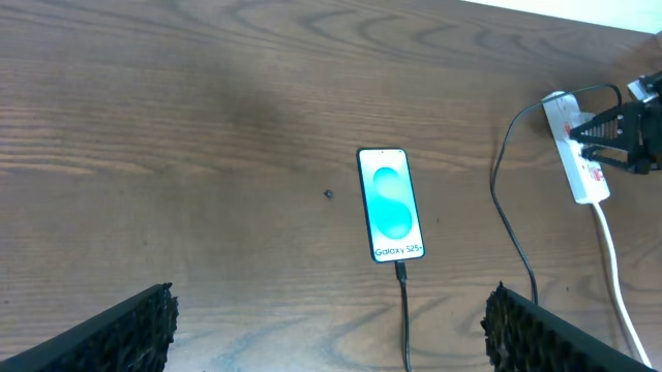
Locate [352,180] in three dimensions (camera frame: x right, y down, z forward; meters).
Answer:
(0.026, -0.009, 0.468)

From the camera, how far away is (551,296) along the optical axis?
50.4 cm

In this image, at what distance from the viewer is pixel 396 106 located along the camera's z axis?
20.78 inches

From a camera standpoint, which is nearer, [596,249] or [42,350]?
[42,350]

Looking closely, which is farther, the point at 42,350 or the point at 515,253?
the point at 515,253

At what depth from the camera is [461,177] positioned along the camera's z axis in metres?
0.52

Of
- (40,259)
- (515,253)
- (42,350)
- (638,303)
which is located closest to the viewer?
(42,350)

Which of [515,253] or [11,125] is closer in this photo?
[11,125]

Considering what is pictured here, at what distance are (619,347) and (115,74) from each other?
817 millimetres

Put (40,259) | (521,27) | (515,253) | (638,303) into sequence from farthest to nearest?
(521,27) > (638,303) > (515,253) > (40,259)

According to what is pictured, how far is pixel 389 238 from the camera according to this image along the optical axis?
0.45 metres

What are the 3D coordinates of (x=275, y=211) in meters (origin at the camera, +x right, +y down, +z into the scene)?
(-0.073, 0.031, 0.425)

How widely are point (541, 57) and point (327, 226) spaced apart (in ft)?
1.89

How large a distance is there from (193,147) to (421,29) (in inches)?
17.32

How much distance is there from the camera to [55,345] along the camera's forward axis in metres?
0.06

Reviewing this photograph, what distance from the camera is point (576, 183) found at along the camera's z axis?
1.870 feet

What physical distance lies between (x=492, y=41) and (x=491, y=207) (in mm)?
337

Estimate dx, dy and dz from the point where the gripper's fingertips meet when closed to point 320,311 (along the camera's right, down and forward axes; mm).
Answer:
(-15, 117, 309)

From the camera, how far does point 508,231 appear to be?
0.52 meters

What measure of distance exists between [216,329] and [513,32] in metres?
0.74

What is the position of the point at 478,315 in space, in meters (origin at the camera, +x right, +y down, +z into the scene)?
(0.199, 0.178, 0.460)

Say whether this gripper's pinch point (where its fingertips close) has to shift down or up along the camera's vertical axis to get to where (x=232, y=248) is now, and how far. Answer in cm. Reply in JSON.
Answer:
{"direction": "down", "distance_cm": 4.0}

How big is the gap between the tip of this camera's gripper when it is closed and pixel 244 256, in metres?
0.33

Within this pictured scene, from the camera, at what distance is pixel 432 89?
1.837 ft

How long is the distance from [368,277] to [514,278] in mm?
232

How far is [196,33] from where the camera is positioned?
46.8 cm

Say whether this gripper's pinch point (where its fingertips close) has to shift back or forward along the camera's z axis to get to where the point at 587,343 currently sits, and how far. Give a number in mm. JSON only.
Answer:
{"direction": "back", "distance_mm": 31}
